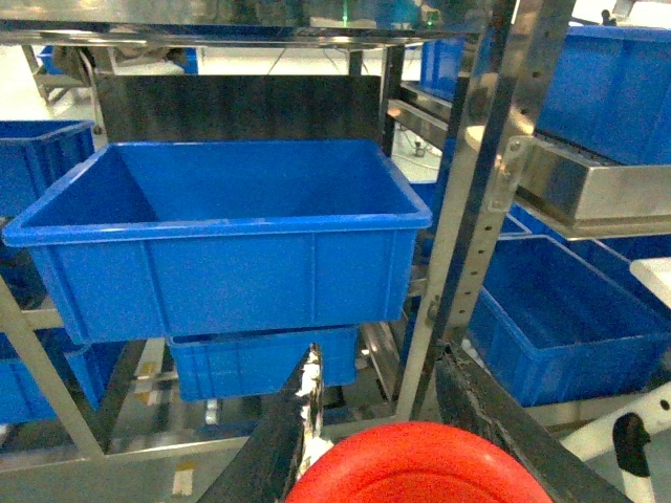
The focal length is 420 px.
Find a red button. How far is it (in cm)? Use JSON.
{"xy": [419, 469], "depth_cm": 6.6}
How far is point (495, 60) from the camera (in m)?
0.542
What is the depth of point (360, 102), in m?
0.745
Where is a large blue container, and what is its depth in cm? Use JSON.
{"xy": [225, 272], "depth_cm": 49.4}
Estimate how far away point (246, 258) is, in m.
0.486
